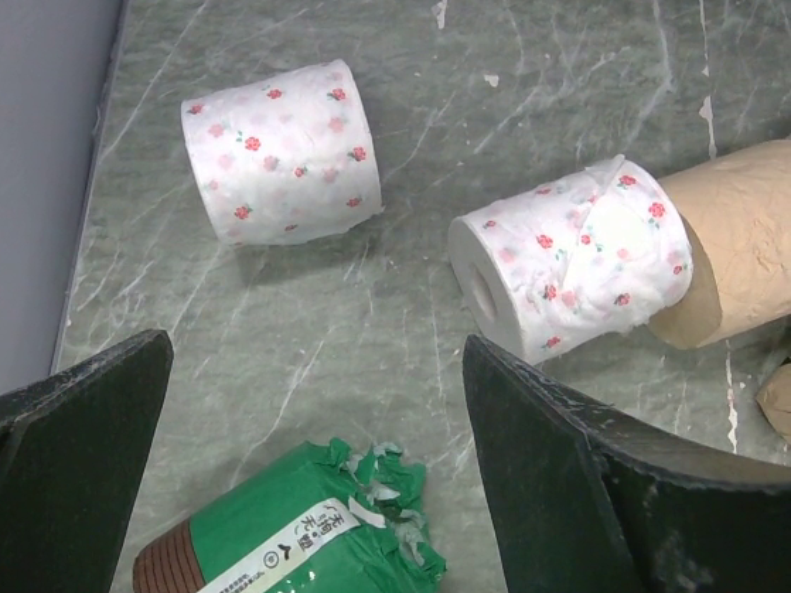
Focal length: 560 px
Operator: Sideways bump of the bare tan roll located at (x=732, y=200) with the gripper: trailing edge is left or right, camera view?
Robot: left
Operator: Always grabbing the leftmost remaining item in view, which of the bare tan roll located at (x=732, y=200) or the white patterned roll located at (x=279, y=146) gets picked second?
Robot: the bare tan roll
